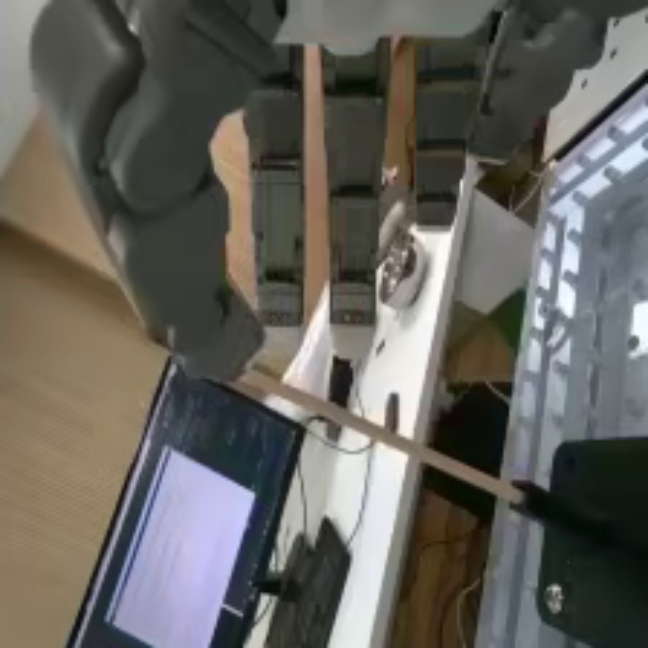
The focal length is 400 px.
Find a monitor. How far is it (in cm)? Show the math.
Location: (186, 548)
Opposite edges: (120, 504), (270, 557)
Size in pixels = √((270 − 120)² + (557 − 504)²) = 159 px
True size ≈ 32.4 cm
Depth = focal length × true size ÷ size in pixels = 400 × 32.4 ÷ 159 = 81.5 cm
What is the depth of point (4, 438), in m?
2.197
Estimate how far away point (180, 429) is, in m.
0.849
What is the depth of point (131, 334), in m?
2.478
